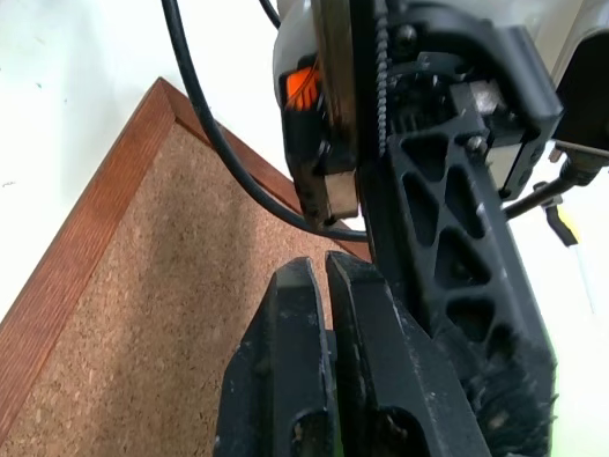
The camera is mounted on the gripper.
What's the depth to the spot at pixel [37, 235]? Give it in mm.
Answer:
~160 mm.
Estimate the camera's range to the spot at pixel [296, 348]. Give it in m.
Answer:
~0.068 m.
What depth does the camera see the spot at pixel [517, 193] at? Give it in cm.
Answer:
~11.7 cm.
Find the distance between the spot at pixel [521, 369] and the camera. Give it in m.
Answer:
~0.077 m.
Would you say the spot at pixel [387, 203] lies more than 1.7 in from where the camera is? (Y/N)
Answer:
Y.
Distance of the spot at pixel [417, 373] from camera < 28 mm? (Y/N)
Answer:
N.
